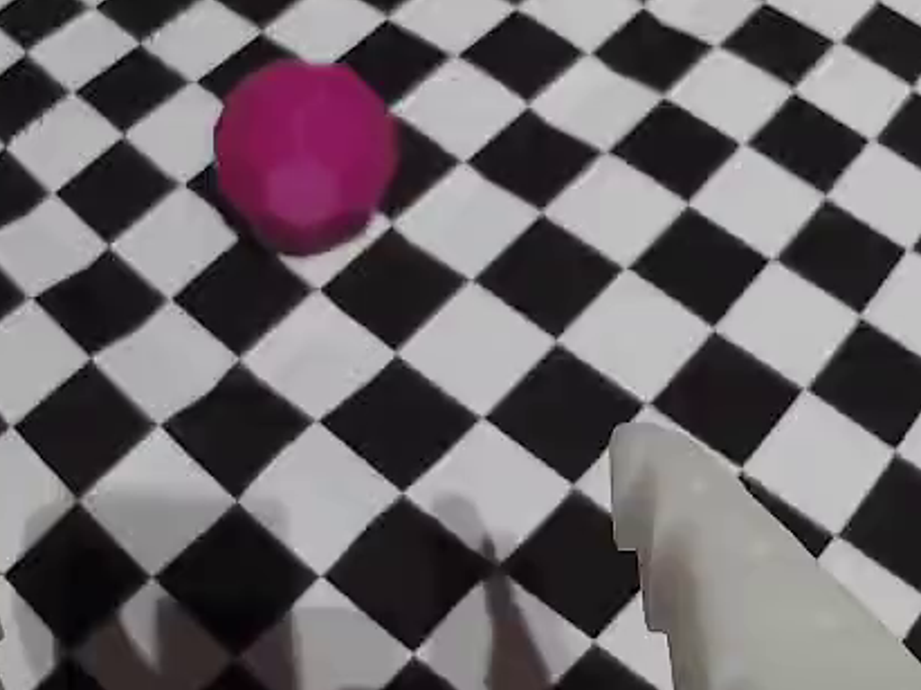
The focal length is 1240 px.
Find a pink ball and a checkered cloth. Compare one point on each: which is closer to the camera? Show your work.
Pink ball: pixel (304, 153), depth ≈ 20.7 cm
Checkered cloth: pixel (645, 239), depth ≈ 23.2 cm
Depths: 20.7 < 23.2
Closer: pink ball
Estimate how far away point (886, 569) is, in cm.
19.1
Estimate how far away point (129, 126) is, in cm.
25.1
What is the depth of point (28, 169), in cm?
24.4
